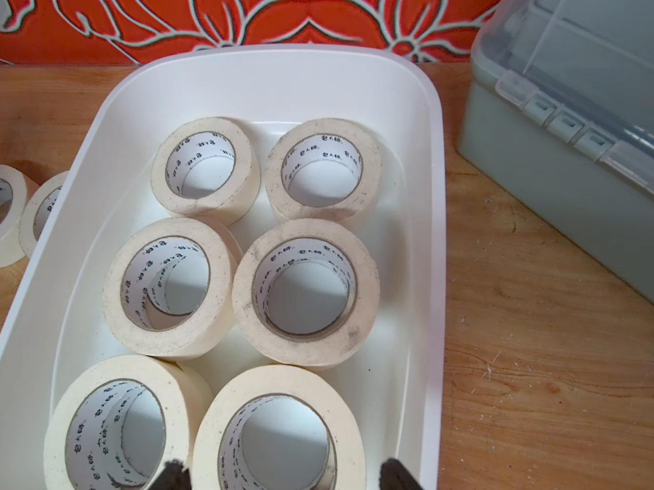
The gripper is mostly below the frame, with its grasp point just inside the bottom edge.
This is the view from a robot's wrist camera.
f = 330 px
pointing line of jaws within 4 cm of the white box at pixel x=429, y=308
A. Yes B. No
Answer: B
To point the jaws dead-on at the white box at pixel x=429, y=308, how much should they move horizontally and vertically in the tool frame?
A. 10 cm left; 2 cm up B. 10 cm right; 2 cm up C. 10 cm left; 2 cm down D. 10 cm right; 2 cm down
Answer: D
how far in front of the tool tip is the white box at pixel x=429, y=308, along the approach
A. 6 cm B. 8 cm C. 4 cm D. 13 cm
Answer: D
